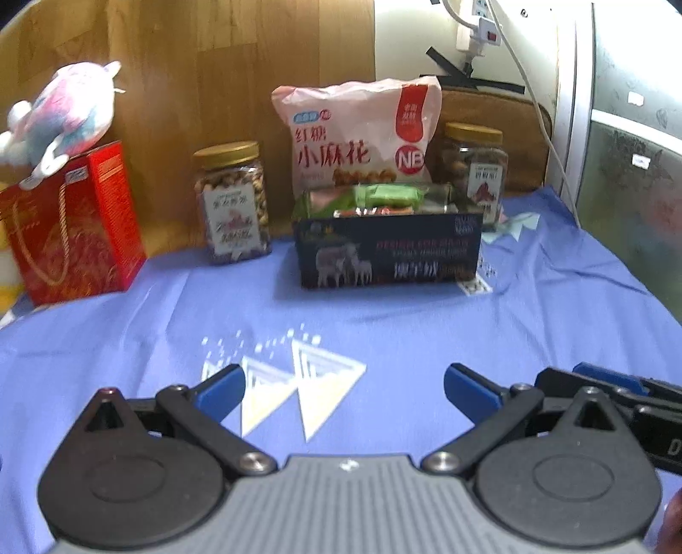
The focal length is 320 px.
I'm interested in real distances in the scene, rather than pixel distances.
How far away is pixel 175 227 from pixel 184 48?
28.6cm

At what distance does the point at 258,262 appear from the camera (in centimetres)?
41.1

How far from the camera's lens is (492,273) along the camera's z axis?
36.4 cm

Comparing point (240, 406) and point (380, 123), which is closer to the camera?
point (240, 406)

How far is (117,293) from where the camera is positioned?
13.59 inches

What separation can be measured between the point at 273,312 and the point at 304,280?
0.179 ft

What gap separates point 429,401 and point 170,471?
0.665 ft

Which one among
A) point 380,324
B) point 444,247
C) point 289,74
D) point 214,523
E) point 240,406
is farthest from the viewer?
point 289,74

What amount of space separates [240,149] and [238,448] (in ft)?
1.232

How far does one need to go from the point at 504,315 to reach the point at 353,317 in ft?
0.499

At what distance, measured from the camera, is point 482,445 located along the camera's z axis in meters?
0.063

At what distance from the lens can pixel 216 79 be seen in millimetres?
350

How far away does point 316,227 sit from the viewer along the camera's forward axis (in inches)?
12.30

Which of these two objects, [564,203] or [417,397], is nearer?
[417,397]

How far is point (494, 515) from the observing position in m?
0.042

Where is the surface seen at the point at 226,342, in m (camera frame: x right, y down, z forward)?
(-0.112, 0.046, 0.275)

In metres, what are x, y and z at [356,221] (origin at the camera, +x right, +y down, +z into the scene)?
(0.008, -0.069, 0.310)

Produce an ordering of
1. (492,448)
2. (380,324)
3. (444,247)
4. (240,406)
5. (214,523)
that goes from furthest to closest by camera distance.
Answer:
(444,247), (380,324), (240,406), (492,448), (214,523)

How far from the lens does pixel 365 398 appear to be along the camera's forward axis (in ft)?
0.748

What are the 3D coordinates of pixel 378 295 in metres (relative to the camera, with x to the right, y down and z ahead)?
(0.031, 0.004, 0.336)

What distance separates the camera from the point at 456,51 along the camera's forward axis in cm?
39.6

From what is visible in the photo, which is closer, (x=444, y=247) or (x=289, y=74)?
(x=444, y=247)

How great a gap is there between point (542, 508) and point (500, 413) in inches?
1.41
